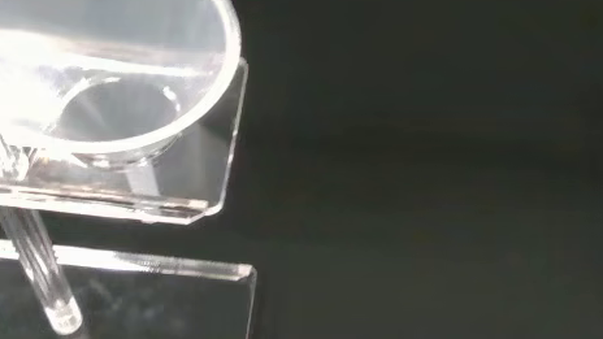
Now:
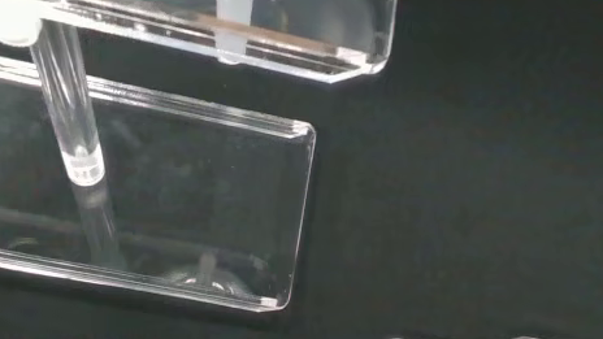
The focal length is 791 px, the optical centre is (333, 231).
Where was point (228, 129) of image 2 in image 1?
[183, 278]
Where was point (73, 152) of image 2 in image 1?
[53, 306]
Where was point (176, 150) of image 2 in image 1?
[141, 298]
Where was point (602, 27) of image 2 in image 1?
[494, 166]
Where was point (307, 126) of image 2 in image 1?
[249, 268]
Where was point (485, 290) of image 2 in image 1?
out of view
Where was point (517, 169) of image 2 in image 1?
[429, 287]
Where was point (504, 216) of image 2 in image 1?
[420, 326]
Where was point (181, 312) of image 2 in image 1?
out of view
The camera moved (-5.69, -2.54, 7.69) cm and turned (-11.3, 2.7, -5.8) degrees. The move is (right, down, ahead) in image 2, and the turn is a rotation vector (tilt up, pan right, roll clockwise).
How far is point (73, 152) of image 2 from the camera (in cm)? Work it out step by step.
Same point in image 1: (53, 306)
Lens distortion: small
With the camera's turn undone = (53, 306) rotated by (11.3, -2.7, 5.8) degrees = (11, 118)
Disparity in x = 11 - 73 = -62 px
Pixels from centre = 11 - 333 = -322 px
Depth = (focal length * move right - pixels from centre * move ahead) / disparity = (791 * (-5.69) - (-322) * 7.69) / (-62) = (-4500.79 - (-2476.18)) / (-62) = -2024.61 / (-62) = 32.7 cm
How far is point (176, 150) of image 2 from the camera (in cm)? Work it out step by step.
Same point in image 1: (141, 298)
Lens distortion: small
With the camera's turn undone = (141, 298) rotated by (11.3, -2.7, 5.8) degrees = (102, 119)
Disparity in x = 102 - 176 = -74 px
Pixels from centre = 102 - 333 = -231 px
Depth = (focal length * move right - pixels from centre * move ahead) / disparity = (791 * (-5.69) - (-231) * 7.69) / (-74) = (-4500.79 - (-1776.39)) / (-74) = -2724.4 / (-74) = 36.8 cm
